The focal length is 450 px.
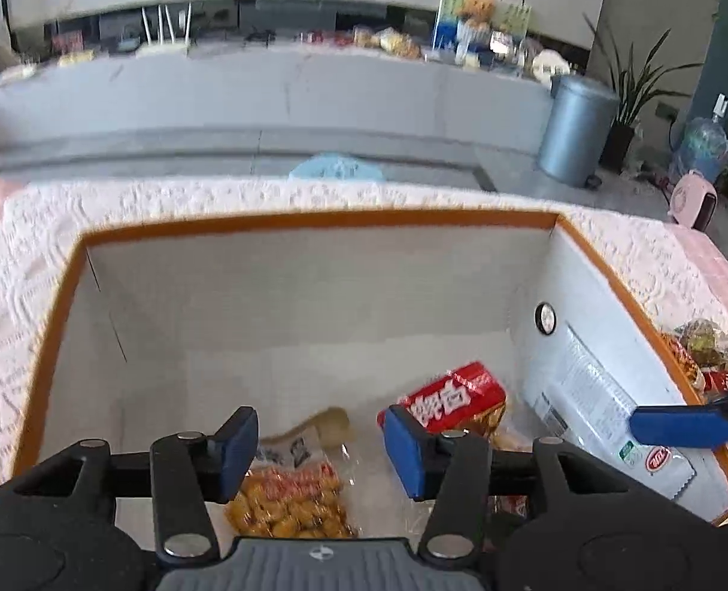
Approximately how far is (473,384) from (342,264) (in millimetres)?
102

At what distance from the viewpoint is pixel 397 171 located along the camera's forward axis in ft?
4.702

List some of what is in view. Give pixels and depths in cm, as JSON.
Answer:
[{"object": "white box", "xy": [55, 341], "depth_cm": 16.1}]

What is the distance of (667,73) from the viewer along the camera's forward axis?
168.0 cm

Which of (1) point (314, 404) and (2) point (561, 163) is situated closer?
(1) point (314, 404)

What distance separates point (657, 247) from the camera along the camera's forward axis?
518 millimetres

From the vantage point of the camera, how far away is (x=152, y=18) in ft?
4.456

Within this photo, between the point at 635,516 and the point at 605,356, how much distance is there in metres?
0.210

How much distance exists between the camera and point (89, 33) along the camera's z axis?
1.375m

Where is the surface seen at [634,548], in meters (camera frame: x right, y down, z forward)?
(0.045, 0.040, 0.054)

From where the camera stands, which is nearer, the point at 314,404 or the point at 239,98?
the point at 314,404

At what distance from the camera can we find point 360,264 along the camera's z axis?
26.5 cm

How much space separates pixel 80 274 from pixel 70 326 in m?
0.035

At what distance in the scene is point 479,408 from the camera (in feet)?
0.738

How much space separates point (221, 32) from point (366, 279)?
5.517ft

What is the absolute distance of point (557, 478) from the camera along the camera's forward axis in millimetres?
77

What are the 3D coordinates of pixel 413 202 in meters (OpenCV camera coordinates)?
(0.056, -0.102, 0.486)
